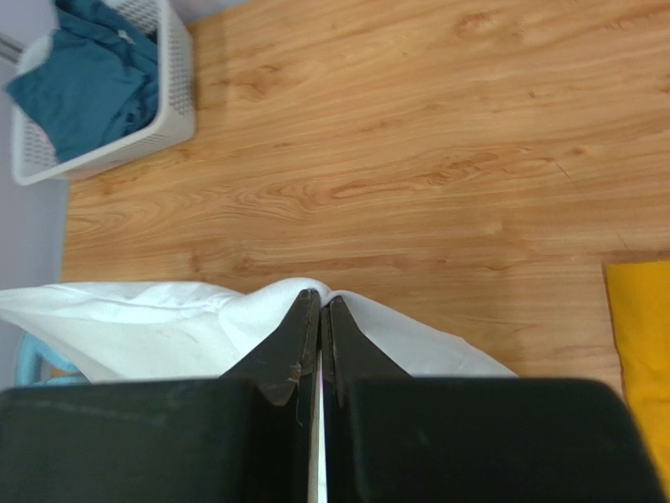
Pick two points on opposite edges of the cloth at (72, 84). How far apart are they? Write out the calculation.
Actual size: about 24.4 cm
Edge pixels: (29, 117), (140, 33)
Size in pixels = sqrt((140 - 29)^2 + (117 - 33)^2) = 139 px
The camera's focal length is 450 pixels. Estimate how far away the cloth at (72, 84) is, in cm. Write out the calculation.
Depth = focal length * actual size / size in pixels = 450 * 24.4 / 139 = 79.0 cm
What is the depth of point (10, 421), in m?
0.033
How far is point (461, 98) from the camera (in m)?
0.535
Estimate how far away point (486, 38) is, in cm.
53.3
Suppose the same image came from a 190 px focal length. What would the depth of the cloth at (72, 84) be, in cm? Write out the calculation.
Depth = focal length * actual size / size in pixels = 190 * 24.4 / 139 = 33.4 cm
